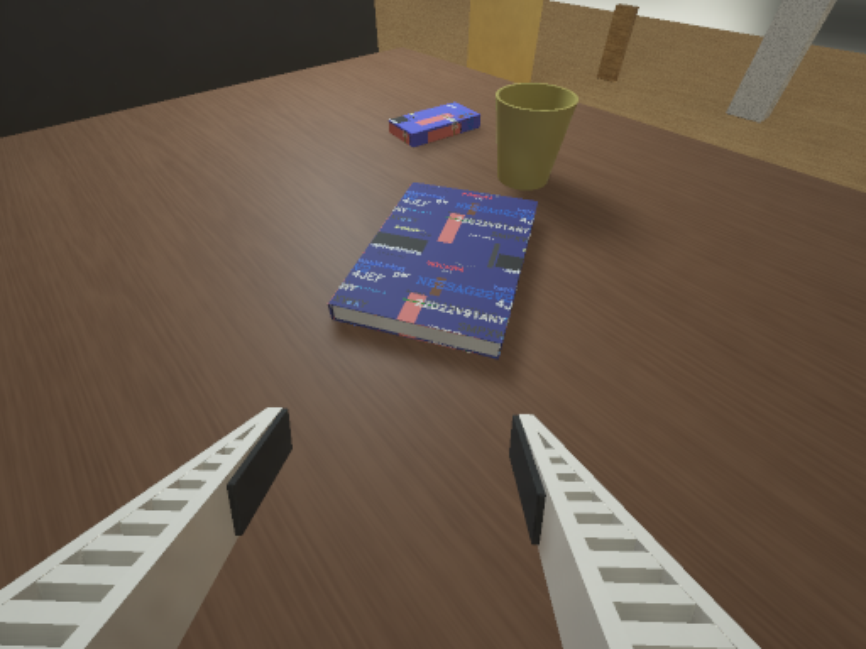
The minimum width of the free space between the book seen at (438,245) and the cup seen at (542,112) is 5 centimetres.
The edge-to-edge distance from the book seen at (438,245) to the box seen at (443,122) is 13 centimetres.
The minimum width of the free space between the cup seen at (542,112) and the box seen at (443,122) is 12 centimetres.
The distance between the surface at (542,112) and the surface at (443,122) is 20 centimetres.
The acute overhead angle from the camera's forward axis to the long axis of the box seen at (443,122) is 55°.
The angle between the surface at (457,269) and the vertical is 90°.
